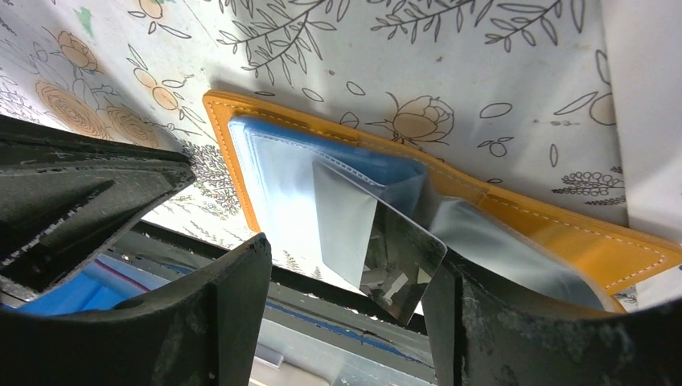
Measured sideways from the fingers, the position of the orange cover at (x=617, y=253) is 9 cm right.
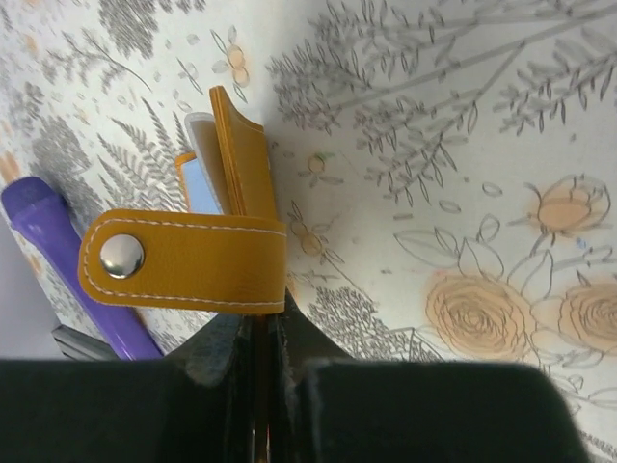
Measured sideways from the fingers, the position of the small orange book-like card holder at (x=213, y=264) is 1 cm left.
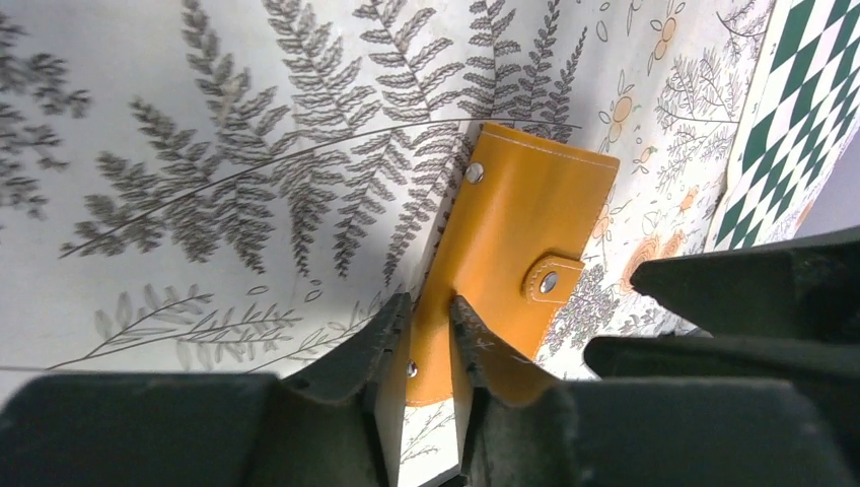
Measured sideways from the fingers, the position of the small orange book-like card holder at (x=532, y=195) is 4 cm right.
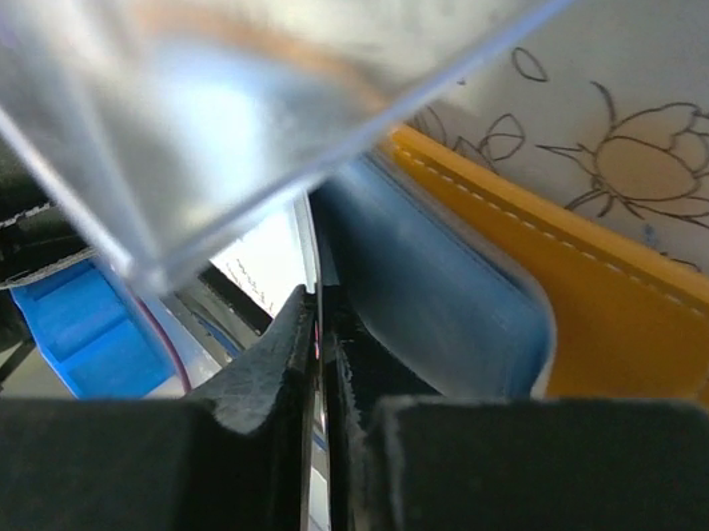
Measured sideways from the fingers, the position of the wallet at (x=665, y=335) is 5 cm right.
